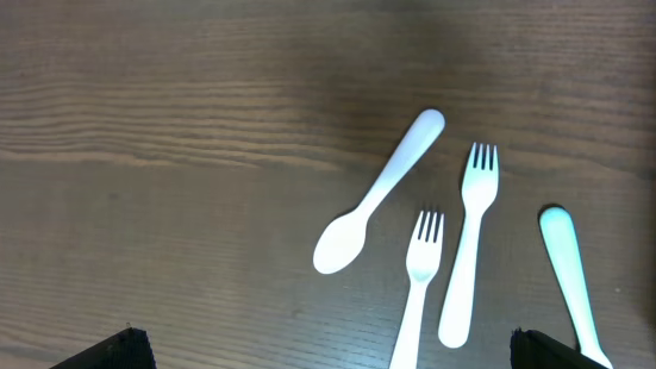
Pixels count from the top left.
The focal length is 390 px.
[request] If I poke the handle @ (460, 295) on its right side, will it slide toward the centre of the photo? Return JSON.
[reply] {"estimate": "yes"}
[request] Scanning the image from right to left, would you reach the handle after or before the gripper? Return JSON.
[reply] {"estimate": "before"}
